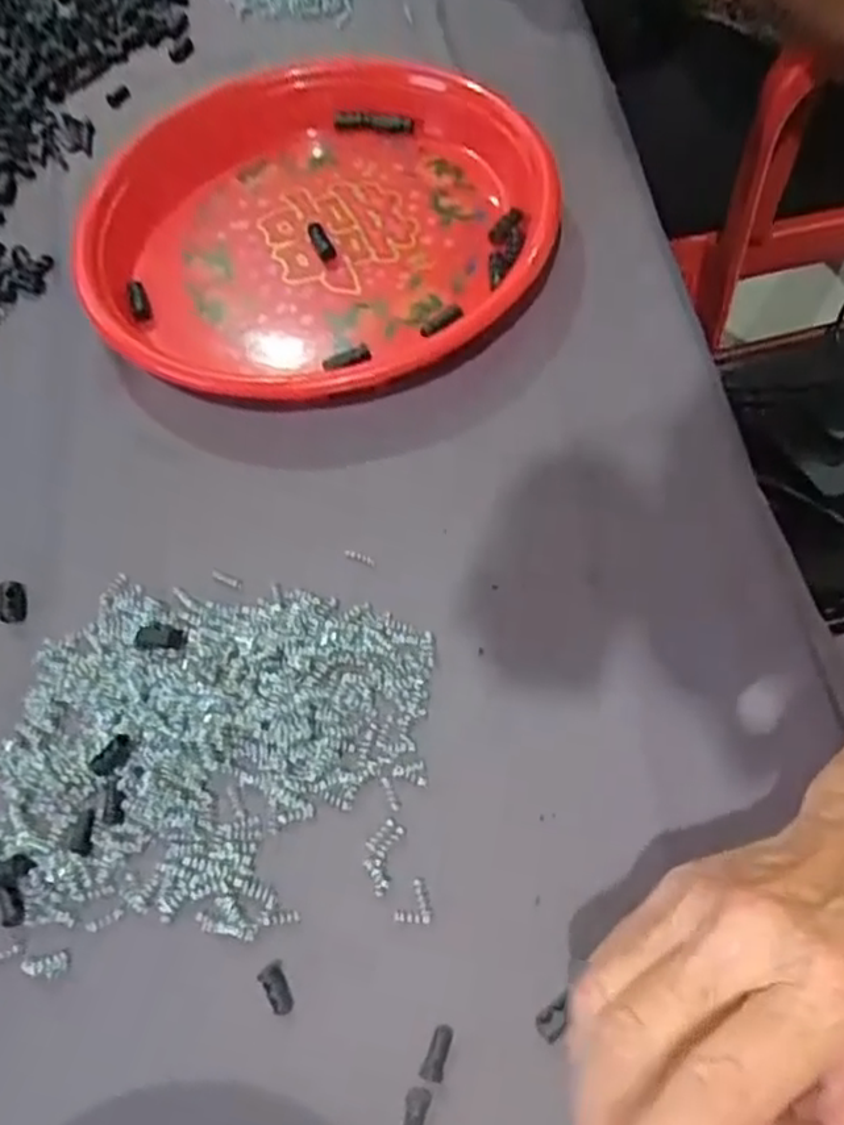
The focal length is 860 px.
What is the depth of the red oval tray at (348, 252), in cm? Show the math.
Edge pixels: (74, 231), (561, 231)
Real size ≈ 26.0 cm
Size in the image = 561 - 74 = 487 px
Depth = focal length · real size / size in the image = 860 · 26.0 / 487 = 45.9 cm
